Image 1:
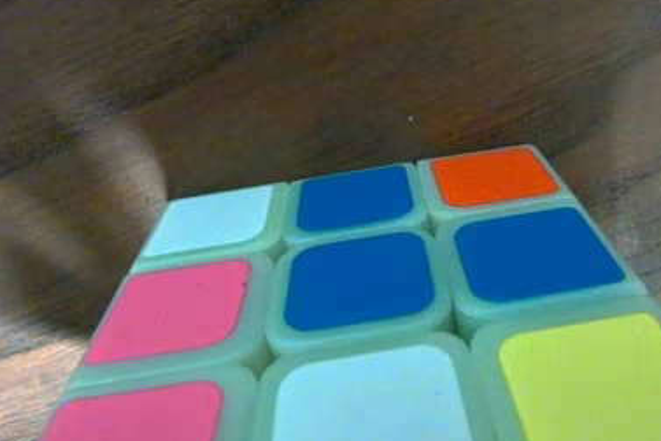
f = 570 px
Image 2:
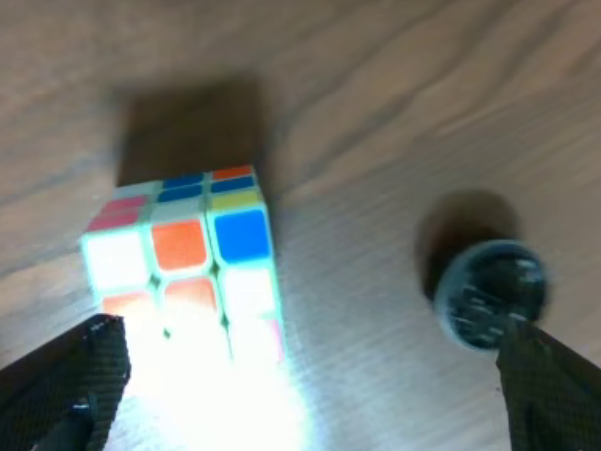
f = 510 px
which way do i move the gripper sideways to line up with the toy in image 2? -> Left
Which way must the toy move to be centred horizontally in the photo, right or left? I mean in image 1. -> Left
